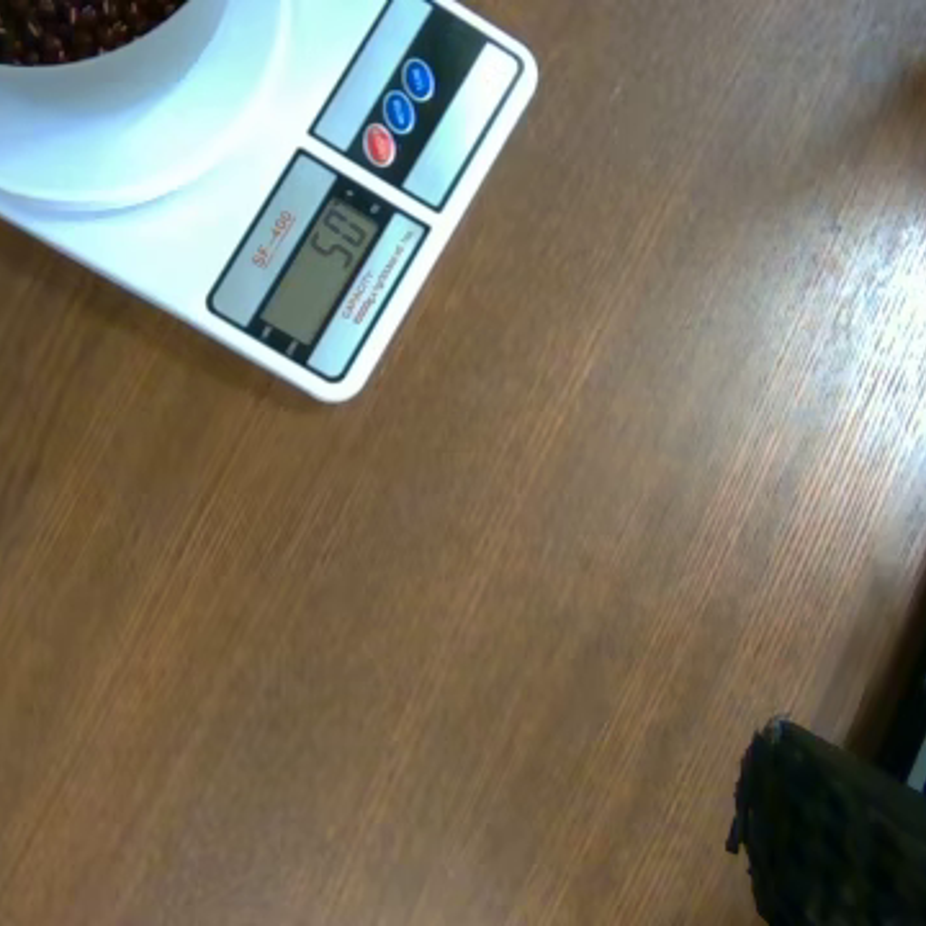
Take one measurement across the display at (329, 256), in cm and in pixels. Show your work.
Real size ≈ 5.1 cm
Endpoints: (285, 331), (356, 212)
Size in pixels = √((356 - 285)² + (331 - 212)²) = 139 px
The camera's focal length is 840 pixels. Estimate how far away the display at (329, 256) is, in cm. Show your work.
Depth = focal length · real size / size in pixels = 840 · 5.1 / 139 = 30.8 cm
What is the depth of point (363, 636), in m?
0.304
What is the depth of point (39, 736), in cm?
30.0
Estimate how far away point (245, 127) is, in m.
0.295
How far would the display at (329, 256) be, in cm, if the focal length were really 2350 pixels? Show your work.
Depth = focal length · real size / size in pixels = 2350 · 5.1 / 139 = 86.2 cm
